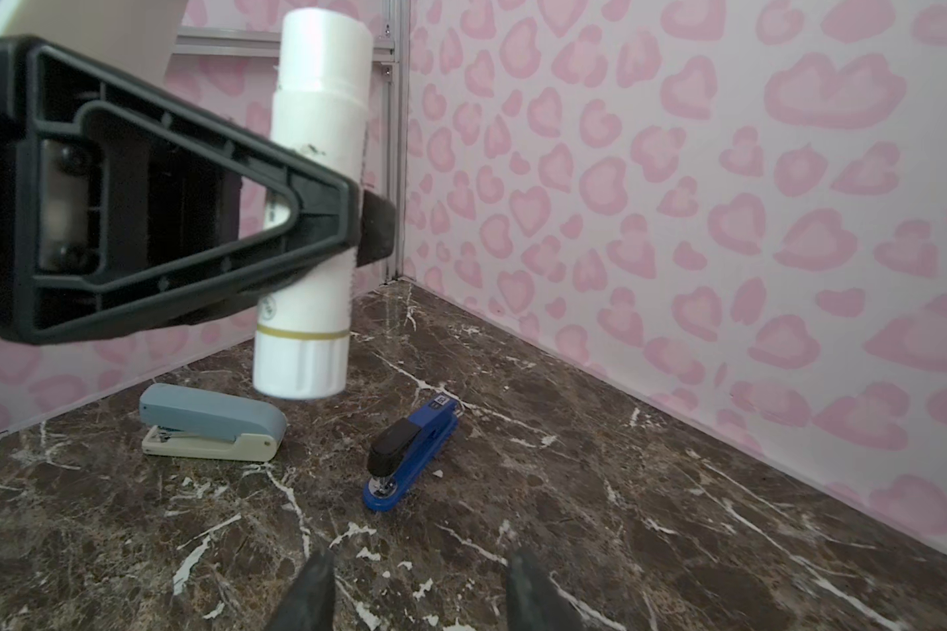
Q1. If a perception system reported the grey stapler at (206, 424)'s side relative to the gripper in the camera view with left and right swapped by a bug, which side would it report, right or left?
A1. right

Q2. If the grey stapler at (206, 424) is towed to the right on screen, is it being pulled toward the blue stapler at (405, 446)?
A2. yes

